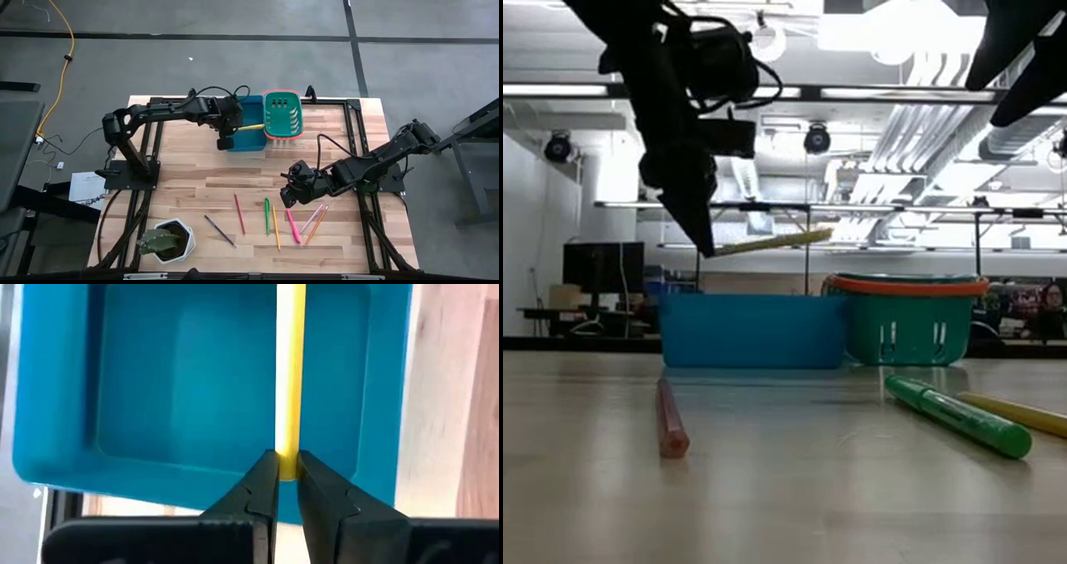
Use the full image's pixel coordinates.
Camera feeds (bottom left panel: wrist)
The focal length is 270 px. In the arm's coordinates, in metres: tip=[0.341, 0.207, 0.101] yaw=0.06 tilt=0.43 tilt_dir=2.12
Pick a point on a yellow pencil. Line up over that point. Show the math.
Yellow pencil: pixel (290, 364)
Spot straight below the gripper: (308, 443)
Gap right in the picture ≈ 0.002 m
Gap up in the picture ≈ 0.038 m
Picture right, in the arm's axes = (cos(yaw), sin(yaw)) = (cos(0.06), sin(0.06)) = (0.998, 0.060)
Picture up, in the arm's axes = (-sin(yaw), cos(yaw)) = (-0.060, 0.998)
Move = gap right × picture right + gap up × picture up = 0.002 × (0.998, 0.060) + 0.038 × (-0.060, 0.998) = (0.000, 0.038) m
New position = tip + move = (0.341, 0.207) + (0.000, 0.038) = (0.341, 0.245) m
Distance to move = √(0.000² + 0.038²) = 0.038 m
Lined up before the move (within 0.02 m)? 0.038 ≥ 0.02, so no
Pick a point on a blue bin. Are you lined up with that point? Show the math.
Blue bin: pixel (125, 373)
Spot straight below the gripper: (308, 443)
Gap right in the picture ≈ -0.167 m
Gap up in the picture ≈ 0.063 m
Picture right, in the arm's axes = (cos(yaw), sin(yaw)) = (cos(0.06), sin(0.06)) = (0.998, 0.060)
Picture up, in the arm's axes = (-sin(yaw), cos(yaw)) = (-0.060, 0.998)
Move = gap right × picture right + gap up × picture up = -0.167 × (0.998, 0.060) + 0.063 × (-0.060, 0.998) = (-0.170, 0.053) m
New position = tip + move = (0.341, 0.207) + (-0.170, 0.053) = (0.171, 0.260) m
Distance to move = √((-0.170)² + 0.053²) = 0.178 m
Lined up (within 0.02 m)? 0.178 ≥ 0.02, so no
